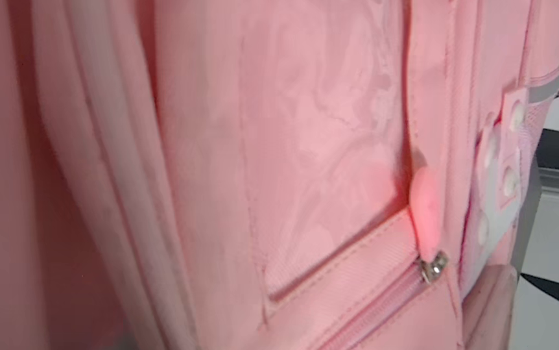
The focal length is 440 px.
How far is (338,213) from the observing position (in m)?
0.13

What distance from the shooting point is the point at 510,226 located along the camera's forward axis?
0.30 meters

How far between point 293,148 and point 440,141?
0.262 ft

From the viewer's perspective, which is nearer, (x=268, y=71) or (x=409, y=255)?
(x=268, y=71)

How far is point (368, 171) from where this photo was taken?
0.454 feet

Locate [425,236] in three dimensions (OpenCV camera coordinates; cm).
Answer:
(4.9, 2.0, 16.6)

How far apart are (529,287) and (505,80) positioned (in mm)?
647

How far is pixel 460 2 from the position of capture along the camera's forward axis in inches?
6.55

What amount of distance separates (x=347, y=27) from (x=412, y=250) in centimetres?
7.7

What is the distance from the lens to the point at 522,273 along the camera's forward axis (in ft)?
2.65

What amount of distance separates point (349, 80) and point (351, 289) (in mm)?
55

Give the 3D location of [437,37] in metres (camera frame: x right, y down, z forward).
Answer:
(0.050, -0.042, 0.160)

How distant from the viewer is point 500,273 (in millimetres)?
290

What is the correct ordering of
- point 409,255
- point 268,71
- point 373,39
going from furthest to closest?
point 409,255, point 373,39, point 268,71

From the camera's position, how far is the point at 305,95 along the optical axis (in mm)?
112

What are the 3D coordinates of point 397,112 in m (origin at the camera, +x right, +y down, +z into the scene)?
(0.035, -0.018, 0.150)

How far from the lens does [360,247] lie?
0.442 feet

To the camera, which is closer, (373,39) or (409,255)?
(373,39)

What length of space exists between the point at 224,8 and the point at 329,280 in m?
0.07

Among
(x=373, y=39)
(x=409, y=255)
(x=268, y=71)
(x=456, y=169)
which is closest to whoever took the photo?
(x=268, y=71)

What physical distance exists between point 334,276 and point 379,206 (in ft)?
0.10

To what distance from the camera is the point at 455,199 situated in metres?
0.19

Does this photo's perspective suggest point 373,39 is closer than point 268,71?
No
